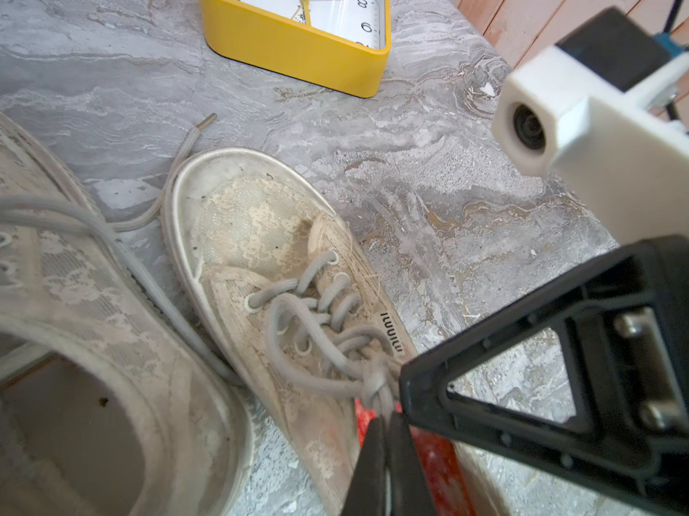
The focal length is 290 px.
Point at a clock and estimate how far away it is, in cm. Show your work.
Pixel: (324, 41)
Edge pixels: (212, 48), (390, 48)
Span in pixels = 390 - 212 = 178 px
Physical span ≈ 13.6 cm
Distance from the camera = focal length · physical span / span in pixels = 290 · 13.6 / 178 = 22.2 cm
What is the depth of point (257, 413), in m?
0.166
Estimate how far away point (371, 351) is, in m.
0.129
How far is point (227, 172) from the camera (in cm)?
15.0
